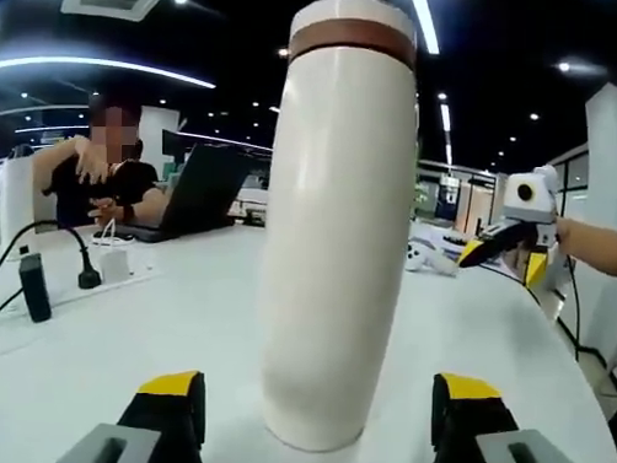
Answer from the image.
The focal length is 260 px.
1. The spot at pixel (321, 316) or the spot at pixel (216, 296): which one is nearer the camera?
the spot at pixel (321, 316)
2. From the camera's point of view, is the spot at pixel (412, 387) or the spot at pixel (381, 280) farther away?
the spot at pixel (412, 387)
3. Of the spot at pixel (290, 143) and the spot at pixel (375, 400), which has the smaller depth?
the spot at pixel (290, 143)
